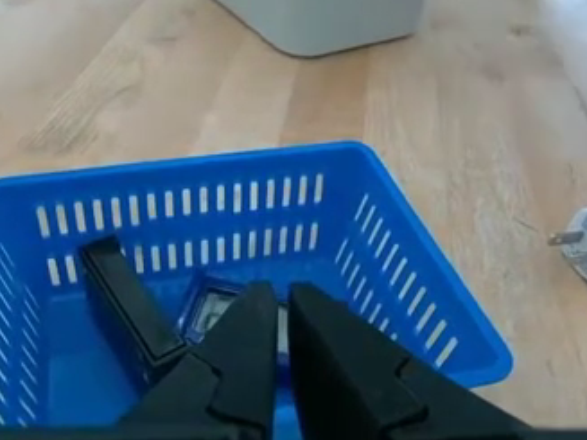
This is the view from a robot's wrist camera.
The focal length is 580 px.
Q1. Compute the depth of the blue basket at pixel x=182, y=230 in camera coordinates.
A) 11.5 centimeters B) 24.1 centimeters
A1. B

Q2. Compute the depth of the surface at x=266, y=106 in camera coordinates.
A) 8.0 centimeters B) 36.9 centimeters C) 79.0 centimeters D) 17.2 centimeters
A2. B

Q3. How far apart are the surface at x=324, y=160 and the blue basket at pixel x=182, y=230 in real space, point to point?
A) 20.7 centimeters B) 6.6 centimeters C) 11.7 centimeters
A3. B

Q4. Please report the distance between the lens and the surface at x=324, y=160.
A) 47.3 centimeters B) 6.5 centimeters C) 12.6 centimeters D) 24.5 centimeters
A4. D

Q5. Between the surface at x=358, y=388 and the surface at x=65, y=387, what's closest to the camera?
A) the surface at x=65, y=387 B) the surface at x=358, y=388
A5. B

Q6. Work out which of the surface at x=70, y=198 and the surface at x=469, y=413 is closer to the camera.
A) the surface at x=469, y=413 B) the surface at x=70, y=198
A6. A

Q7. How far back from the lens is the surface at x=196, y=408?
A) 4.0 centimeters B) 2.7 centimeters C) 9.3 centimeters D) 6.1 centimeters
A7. D

